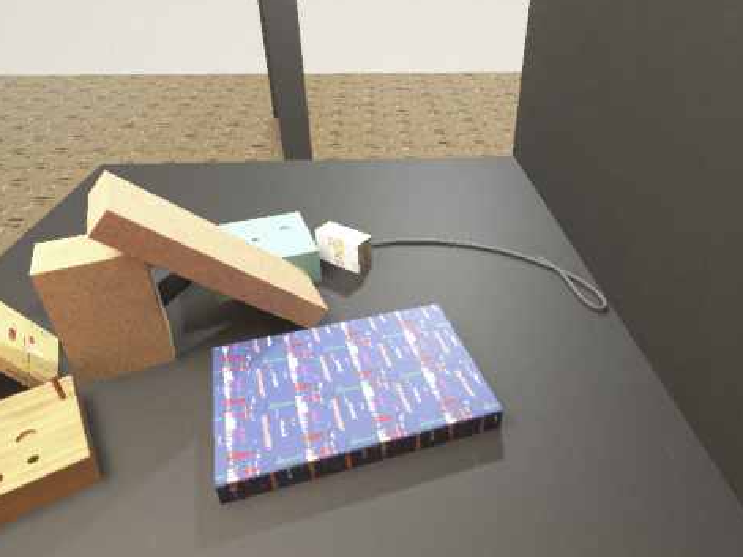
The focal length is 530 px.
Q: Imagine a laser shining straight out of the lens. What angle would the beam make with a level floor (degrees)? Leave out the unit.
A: 34
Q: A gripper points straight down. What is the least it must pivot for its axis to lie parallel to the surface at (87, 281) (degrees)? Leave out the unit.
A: 0
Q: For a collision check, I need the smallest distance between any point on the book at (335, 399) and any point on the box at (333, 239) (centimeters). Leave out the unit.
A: 12.3
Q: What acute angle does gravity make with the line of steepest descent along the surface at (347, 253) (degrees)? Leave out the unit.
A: 0
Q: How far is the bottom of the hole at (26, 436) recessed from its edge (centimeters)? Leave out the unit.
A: 0.5
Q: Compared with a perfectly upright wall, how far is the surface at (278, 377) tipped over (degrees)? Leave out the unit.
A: 90
